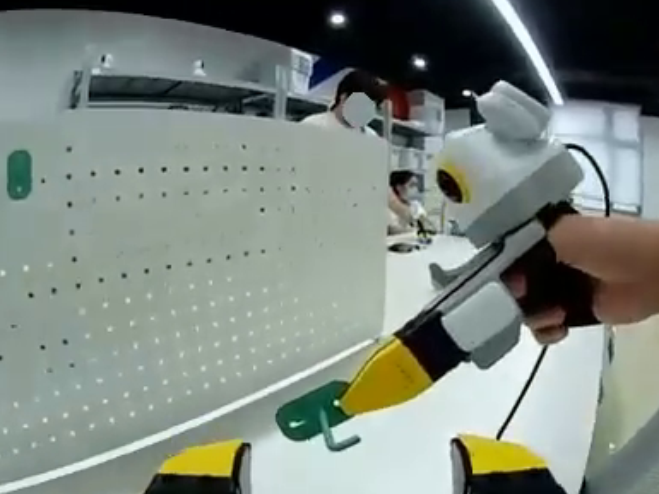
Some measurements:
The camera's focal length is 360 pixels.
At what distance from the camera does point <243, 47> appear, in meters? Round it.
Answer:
3.0
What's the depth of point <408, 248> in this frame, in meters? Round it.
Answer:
1.6
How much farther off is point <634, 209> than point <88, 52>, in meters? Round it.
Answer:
2.6
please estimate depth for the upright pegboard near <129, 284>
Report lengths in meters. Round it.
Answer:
0.3
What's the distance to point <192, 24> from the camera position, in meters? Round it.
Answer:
2.6
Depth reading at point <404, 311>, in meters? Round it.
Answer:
0.8
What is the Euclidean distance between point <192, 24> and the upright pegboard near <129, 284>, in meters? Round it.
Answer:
3.1
